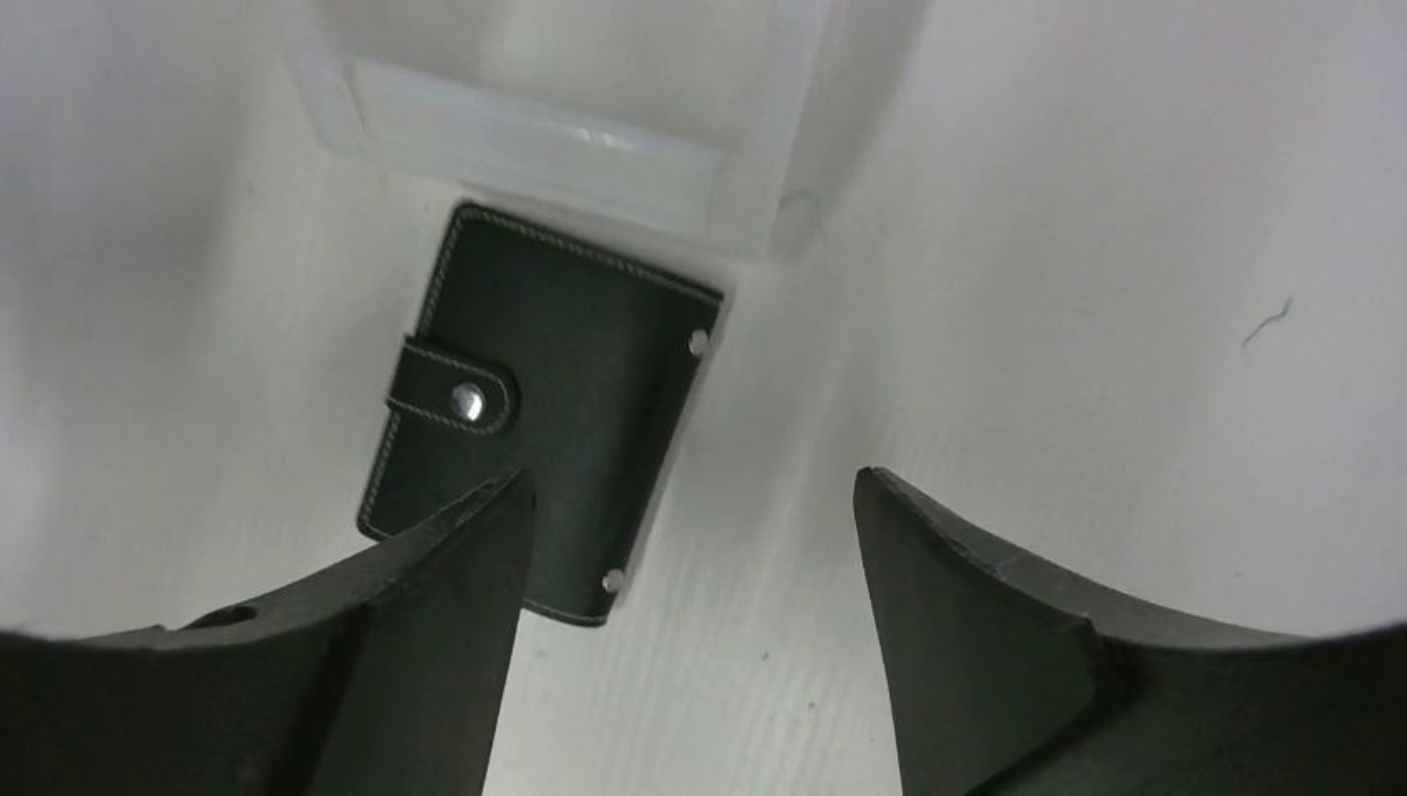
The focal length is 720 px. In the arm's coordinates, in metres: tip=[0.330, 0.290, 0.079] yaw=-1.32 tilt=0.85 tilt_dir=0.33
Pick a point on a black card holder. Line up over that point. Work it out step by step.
Black card holder: at (550, 355)
Going straight down, the gripper lands at: (713, 449)
Gap right in the image ≈ -0.043 m
Gap up in the image ≈ 0.028 m
Image right, in the arm's axes = (cos(yaw), sin(yaw)) = (cos(-1.32), sin(-1.32)) = (0.248, -0.969)
Image up, in the arm's axes = (-sin(yaw), cos(yaw)) = (0.969, 0.248)
Move = gap right * image right + gap up * image up = -0.043 * (0.248, -0.969) + 0.028 * (0.969, 0.248) = (0.016, 0.049) m
New position = tip + move = (0.330, 0.290) + (0.016, 0.049) = (0.346, 0.339) m
Length of the move = sqrt(0.016^2 + 0.049^2) = 0.052 m
Lined up before moving (within 0.02 m)? 0.052 >= 0.02, so no
